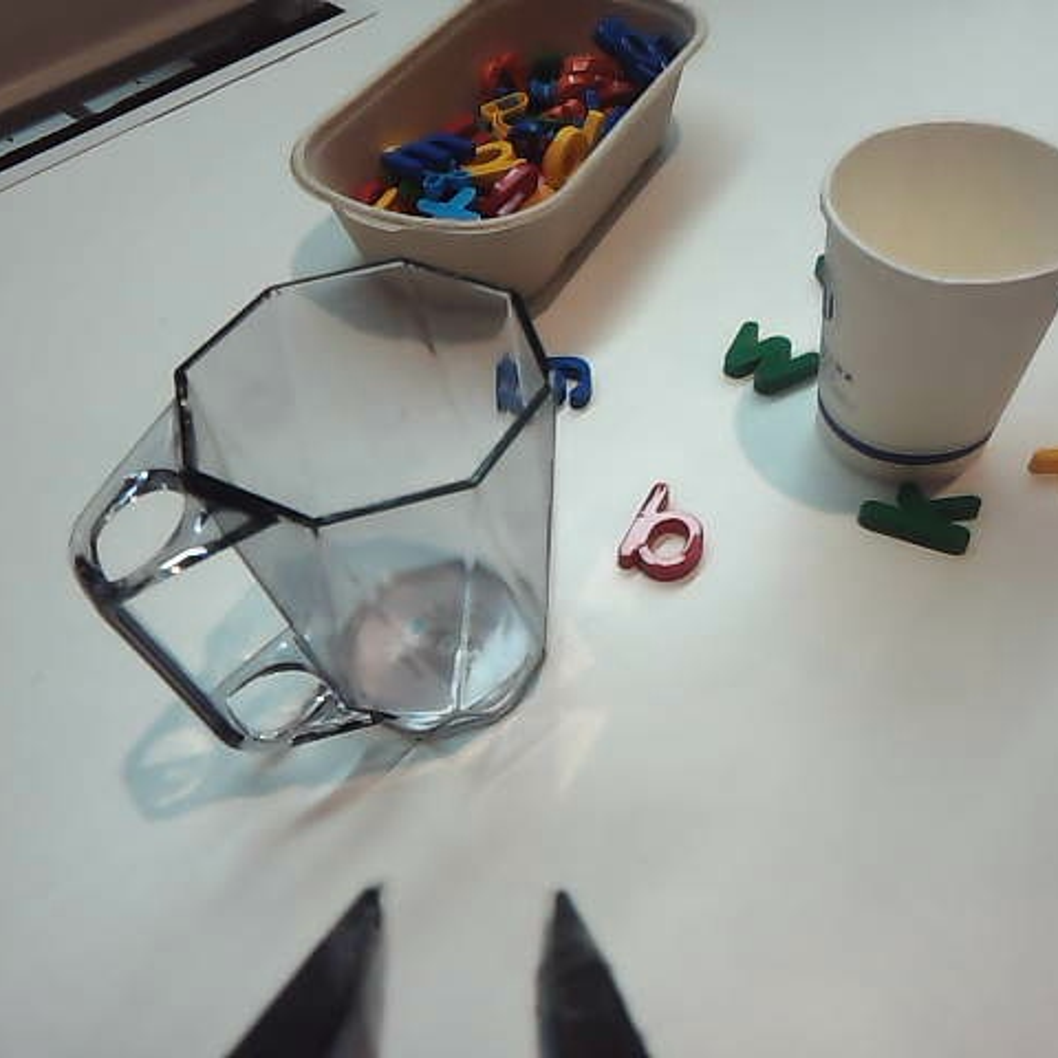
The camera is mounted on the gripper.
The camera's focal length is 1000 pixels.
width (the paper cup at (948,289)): 7 cm.
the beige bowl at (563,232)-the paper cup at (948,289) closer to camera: The paper cup.
